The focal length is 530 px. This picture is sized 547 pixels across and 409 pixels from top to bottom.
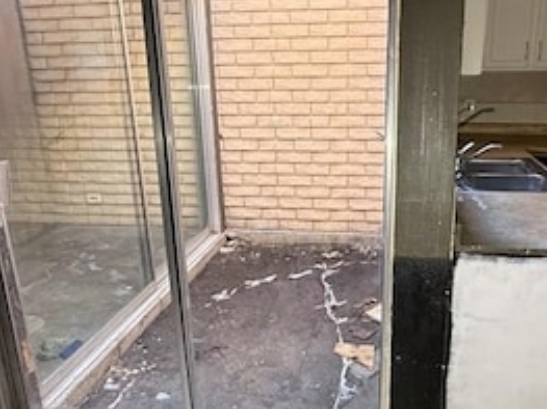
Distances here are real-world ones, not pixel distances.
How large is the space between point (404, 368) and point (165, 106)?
1.15 meters

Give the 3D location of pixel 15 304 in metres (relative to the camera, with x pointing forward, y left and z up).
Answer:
(2.12, 0.95, -0.38)

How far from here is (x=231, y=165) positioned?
4.20m

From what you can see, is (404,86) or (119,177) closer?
(404,86)

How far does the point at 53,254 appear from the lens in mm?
2838

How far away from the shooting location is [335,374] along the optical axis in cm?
251

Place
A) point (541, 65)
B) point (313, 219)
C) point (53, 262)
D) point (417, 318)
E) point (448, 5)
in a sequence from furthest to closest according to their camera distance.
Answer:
1. point (313, 219)
2. point (541, 65)
3. point (53, 262)
4. point (417, 318)
5. point (448, 5)

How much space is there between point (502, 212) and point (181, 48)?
8.46 feet

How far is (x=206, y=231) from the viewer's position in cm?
422

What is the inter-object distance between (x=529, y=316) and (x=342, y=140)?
94.4 inches

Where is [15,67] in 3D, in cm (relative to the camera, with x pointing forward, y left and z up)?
(258, 115, 62)

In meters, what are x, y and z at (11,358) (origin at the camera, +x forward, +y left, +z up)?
(2.12, 0.97, -0.59)

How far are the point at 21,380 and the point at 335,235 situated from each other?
8.18 feet

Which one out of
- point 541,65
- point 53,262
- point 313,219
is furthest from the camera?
point 313,219

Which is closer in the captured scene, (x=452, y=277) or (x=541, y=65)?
(x=452, y=277)

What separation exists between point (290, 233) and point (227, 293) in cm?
96

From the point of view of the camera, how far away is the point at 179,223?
1914 mm

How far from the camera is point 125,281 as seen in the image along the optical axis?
3.23 m

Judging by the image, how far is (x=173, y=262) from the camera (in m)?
1.92

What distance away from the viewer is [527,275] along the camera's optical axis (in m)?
1.61

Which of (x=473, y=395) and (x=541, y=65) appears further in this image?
(x=541, y=65)

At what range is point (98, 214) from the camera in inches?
125

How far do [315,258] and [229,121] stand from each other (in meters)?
1.22
